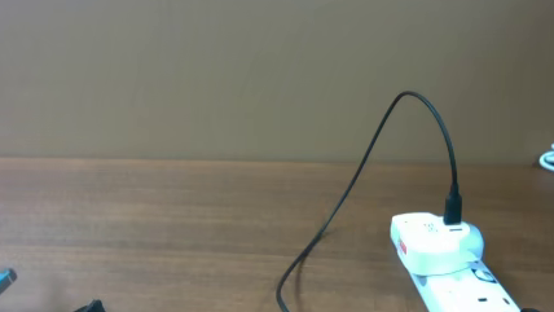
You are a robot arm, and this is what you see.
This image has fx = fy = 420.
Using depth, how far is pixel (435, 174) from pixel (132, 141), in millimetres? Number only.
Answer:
462
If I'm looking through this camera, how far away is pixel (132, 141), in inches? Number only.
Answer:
26.6
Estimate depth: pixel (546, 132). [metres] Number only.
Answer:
0.581
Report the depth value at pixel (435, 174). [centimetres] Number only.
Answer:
58.5
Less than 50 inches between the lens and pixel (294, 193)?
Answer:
yes
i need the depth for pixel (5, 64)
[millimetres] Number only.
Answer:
652
